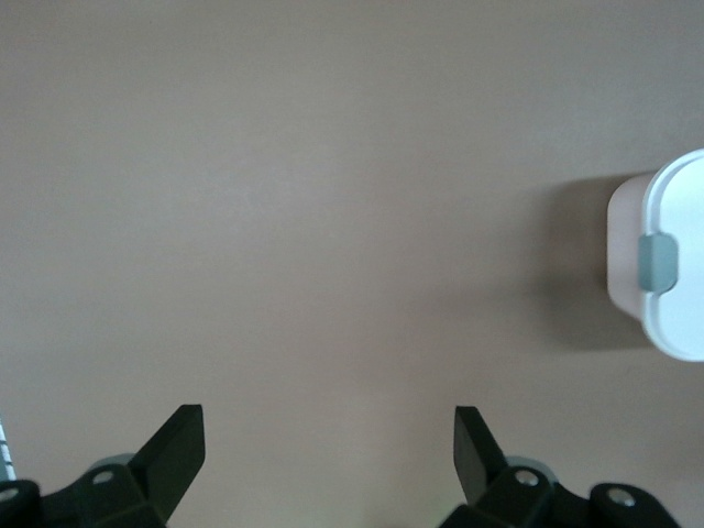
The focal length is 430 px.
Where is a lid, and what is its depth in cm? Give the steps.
Location: (671, 248)
Edges: (671, 162), (671, 355)
Span in pixels = 355 - 162 = 193 px
True span ≈ 22.3 cm
Depth = focal length * true span / span in pixels = 430 * 22.3 / 193 = 49.7 cm
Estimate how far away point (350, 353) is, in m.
0.668
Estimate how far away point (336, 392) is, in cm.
67.9
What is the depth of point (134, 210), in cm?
65.7
